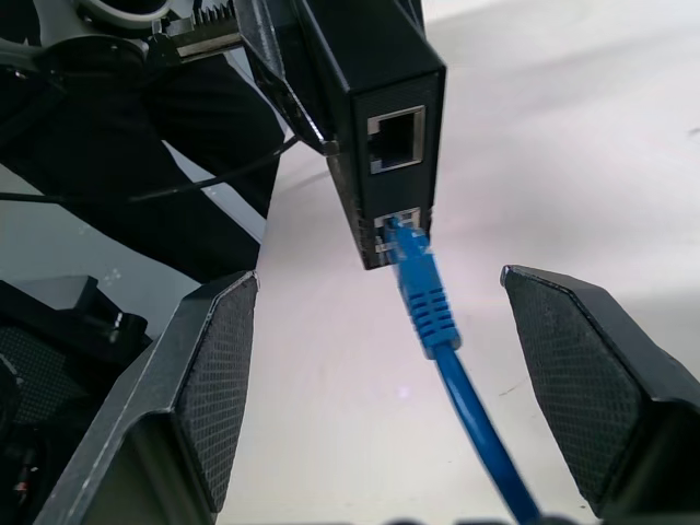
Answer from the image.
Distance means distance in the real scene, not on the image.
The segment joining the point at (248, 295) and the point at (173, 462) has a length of 43 millimeters.
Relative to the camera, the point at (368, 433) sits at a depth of 172 millimeters.
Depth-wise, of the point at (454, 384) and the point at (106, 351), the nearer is the point at (454, 384).
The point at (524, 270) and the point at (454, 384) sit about 32 millimeters from each other.
